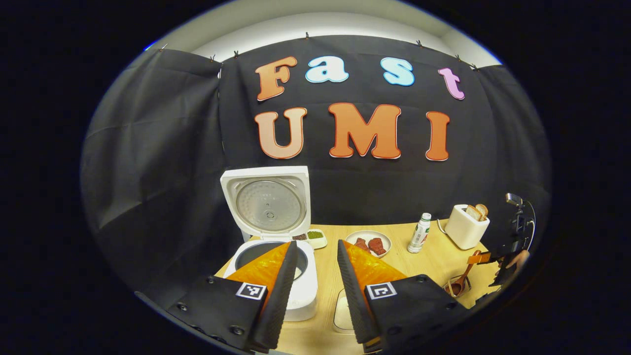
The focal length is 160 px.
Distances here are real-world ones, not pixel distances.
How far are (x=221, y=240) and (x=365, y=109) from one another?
128.2 centimetres

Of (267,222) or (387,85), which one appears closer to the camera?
(267,222)

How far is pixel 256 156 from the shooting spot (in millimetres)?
960

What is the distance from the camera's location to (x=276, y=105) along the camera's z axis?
811 millimetres

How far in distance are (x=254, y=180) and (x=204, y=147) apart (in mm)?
698

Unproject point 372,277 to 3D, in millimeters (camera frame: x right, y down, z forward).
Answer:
(38, 73, 79)

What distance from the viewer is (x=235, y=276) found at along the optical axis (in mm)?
78

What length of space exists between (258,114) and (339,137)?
0.534 meters

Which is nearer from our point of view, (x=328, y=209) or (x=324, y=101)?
(x=324, y=101)

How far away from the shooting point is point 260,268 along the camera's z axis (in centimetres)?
9.5

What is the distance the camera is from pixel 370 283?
0.073 m

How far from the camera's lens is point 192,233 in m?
0.648

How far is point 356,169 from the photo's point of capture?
0.789 m

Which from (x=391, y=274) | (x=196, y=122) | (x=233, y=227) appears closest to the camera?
(x=391, y=274)

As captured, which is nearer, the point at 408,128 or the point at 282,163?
the point at 408,128

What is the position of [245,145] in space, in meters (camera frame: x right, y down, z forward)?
(-0.463, -0.258, 0.952)

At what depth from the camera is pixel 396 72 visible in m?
0.568

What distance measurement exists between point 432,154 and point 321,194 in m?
0.665

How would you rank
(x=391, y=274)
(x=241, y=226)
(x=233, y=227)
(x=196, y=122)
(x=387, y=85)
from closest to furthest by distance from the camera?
(x=391, y=274)
(x=241, y=226)
(x=387, y=85)
(x=196, y=122)
(x=233, y=227)

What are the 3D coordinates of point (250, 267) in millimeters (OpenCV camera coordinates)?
(-49, 75, 94)

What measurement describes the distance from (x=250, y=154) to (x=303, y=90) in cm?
56.4

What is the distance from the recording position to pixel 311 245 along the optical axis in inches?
25.62

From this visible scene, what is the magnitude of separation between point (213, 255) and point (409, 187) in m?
1.285
